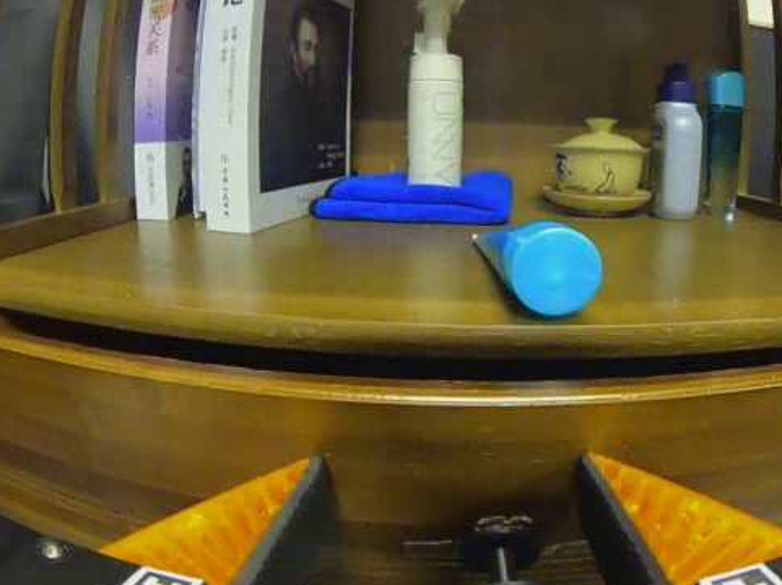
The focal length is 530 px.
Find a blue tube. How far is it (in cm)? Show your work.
Pixel: (542, 265)
Opposite edges: (496, 280), (601, 259)
Size in pixels = sqrt((601 - 496)^2 + (280 - 259)^2) = 107 px
True size ≈ 3.6 cm
Depth = focal length * true size / size in pixels = 530 * 3.6 / 107 = 17.8 cm
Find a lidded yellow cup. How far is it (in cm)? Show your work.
Pixel: (599, 166)
Opposite edges: (551, 167), (647, 167)
Size in pixels = 647 - 551 = 96 px
True size ≈ 7.6 cm
Depth = focal length * true size / size in pixels = 530 * 7.6 / 96 = 42.0 cm
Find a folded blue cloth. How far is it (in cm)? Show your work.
Pixel: (417, 197)
Opposite edges: (324, 198), (512, 198)
Size in pixels = 512 - 324 = 188 px
True size ≈ 13.3 cm
Depth = focal length * true size / size in pixels = 530 * 13.3 / 188 = 37.5 cm
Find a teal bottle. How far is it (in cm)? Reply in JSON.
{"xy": [725, 130], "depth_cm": 40.3}
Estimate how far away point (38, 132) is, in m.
0.681
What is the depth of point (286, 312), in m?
0.179
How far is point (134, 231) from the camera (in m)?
0.308
